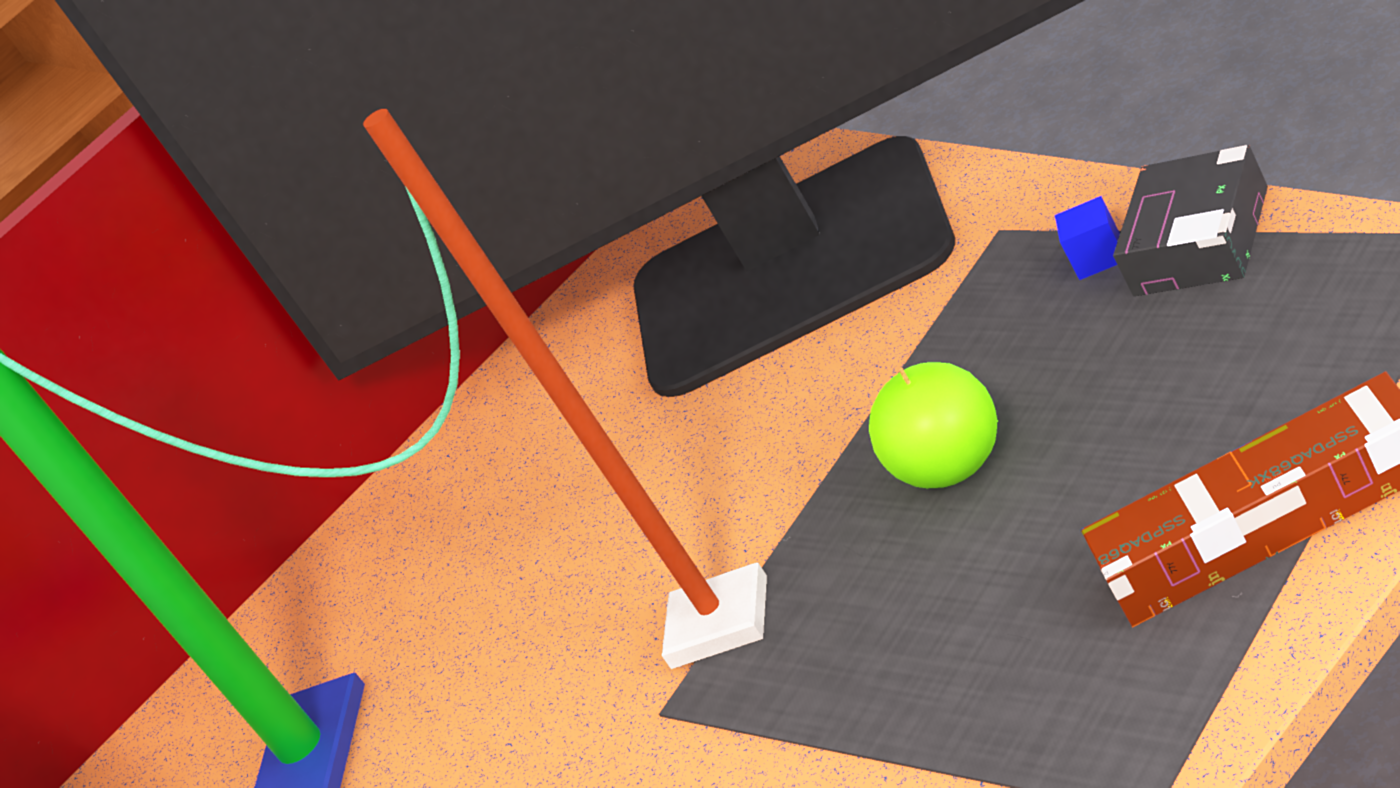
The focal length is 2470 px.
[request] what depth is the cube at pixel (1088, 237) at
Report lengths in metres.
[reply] Maybe 1.46 metres.
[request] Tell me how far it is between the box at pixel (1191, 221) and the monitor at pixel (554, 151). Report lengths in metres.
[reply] Somewhere around 0.41 metres.
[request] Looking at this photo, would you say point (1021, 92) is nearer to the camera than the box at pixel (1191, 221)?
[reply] No
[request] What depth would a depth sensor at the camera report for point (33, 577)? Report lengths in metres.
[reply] That's 1.57 metres.
